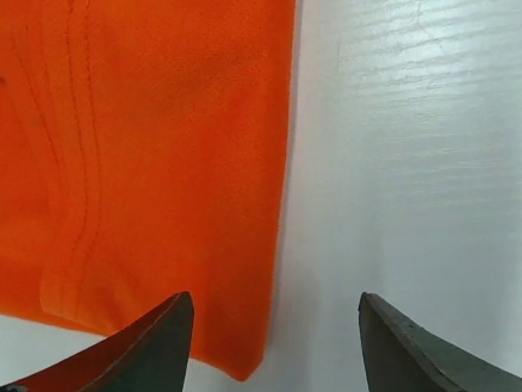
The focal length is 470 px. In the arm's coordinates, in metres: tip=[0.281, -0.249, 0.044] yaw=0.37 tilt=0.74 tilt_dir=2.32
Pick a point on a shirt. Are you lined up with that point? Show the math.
Shirt: pixel (75, 137)
Where the gripper would land, going straight down: (297, 283)
Offset right in the image ≈ -0.085 m
Offset up in the image ≈ 0.055 m
Image right, in the arm's axes = (cos(yaw), sin(yaw)) = (cos(0.37), sin(0.37)) = (0.932, 0.362)
Image up, in the arm's axes = (-sin(yaw), cos(yaw)) = (-0.362, 0.932)
Move = offset right × image right + offset up × image up = -0.085 × (0.932, 0.362) + 0.055 × (-0.362, 0.932) = (-0.099, 0.020) m
New position = tip + move = (0.281, -0.249) + (-0.099, 0.020) = (0.182, -0.229) m
Distance to move = √((-0.099)² + 0.020²) = 0.101 m
Lined up (within 0.02 m)? 0.101 ≥ 0.02, so no
